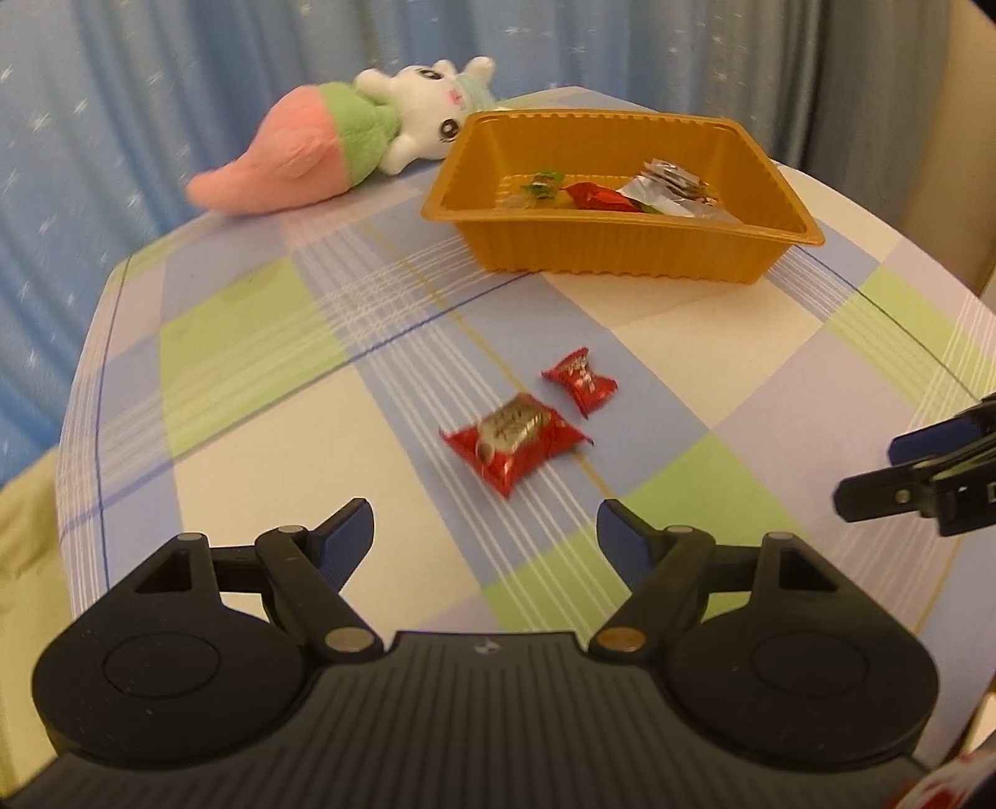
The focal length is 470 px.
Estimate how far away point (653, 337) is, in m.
0.29
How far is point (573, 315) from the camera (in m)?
0.31
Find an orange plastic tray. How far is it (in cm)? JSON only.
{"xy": [499, 150], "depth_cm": 41.6}
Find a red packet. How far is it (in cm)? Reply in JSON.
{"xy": [510, 442], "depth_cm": 21.5}
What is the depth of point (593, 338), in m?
0.29
